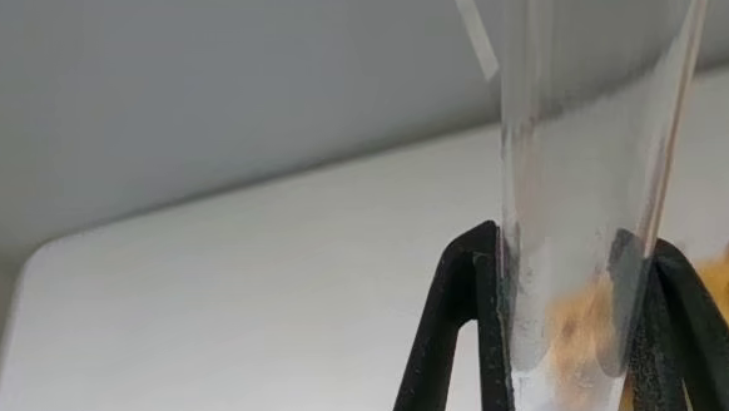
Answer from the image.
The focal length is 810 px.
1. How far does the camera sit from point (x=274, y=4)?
It's about 20 inches away.
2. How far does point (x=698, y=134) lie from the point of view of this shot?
Its depth is about 19 inches.
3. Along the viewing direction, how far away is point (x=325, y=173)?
Close to 24 inches.
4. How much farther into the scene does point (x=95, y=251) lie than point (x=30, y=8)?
Depth difference is 6 inches.
